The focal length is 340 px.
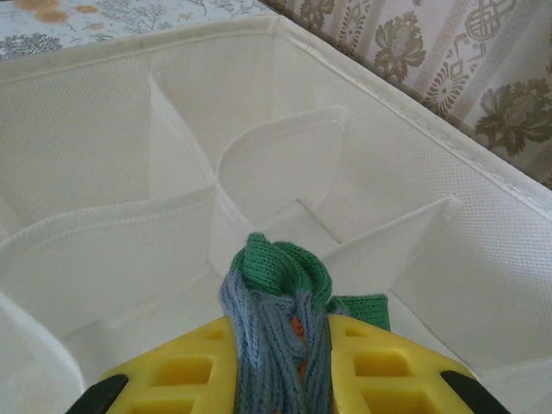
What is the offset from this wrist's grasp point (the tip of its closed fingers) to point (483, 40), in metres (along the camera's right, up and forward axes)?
(0.184, 0.186, 0.208)

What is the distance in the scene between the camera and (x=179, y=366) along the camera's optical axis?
0.235 ft

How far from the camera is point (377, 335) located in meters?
0.078

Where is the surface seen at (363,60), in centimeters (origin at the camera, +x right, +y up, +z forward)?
(10.5, 18.0, 41.3)

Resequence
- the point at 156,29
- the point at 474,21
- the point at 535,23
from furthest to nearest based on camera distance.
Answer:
the point at 156,29
the point at 474,21
the point at 535,23

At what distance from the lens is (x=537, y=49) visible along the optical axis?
0.898 ft

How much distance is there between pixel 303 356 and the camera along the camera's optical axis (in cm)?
7.5

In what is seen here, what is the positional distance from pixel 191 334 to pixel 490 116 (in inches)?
13.81

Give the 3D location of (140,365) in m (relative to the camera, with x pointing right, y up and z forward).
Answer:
(-0.028, -0.032, 0.068)

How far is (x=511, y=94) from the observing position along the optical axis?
30.1 cm

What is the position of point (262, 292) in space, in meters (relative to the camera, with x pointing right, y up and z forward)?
(-0.004, -0.023, 0.090)

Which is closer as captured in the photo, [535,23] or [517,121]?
[535,23]

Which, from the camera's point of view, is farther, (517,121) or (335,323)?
(517,121)

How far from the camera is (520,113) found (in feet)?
0.988

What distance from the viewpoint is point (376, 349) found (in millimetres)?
71

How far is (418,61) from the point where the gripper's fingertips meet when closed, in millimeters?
358

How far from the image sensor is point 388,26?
36.8cm

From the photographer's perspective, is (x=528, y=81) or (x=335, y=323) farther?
(x=528, y=81)

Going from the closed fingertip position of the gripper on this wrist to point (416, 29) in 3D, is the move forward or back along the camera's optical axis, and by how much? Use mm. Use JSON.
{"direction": "forward", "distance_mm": 252}

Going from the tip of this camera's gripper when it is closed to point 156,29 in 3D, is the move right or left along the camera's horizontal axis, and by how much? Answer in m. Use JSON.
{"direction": "left", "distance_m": 0.138}

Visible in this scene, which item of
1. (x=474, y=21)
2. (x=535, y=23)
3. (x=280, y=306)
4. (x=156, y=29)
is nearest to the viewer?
(x=280, y=306)

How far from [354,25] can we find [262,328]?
0.419m

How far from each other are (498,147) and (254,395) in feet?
1.164

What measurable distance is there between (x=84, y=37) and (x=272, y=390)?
0.401 meters

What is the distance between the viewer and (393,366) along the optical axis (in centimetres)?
7.2
